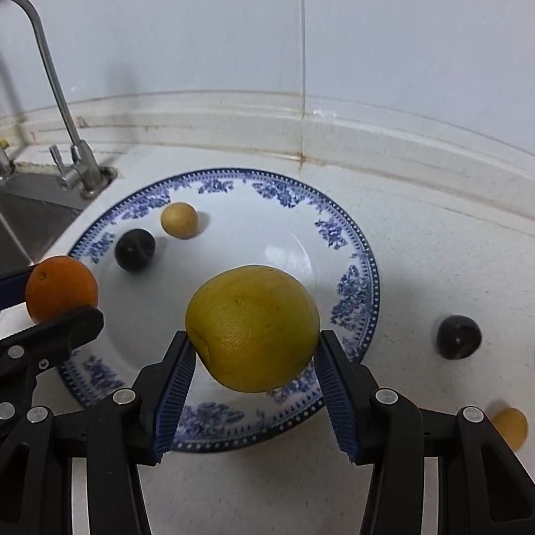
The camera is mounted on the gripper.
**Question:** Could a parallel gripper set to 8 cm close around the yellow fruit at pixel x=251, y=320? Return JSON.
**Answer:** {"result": true}

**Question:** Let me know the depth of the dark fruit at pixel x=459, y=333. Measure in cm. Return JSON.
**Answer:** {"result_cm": 13.9}

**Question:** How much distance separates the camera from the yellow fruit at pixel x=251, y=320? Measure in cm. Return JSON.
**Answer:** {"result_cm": 9.8}

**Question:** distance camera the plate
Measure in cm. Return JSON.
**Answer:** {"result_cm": 23.7}

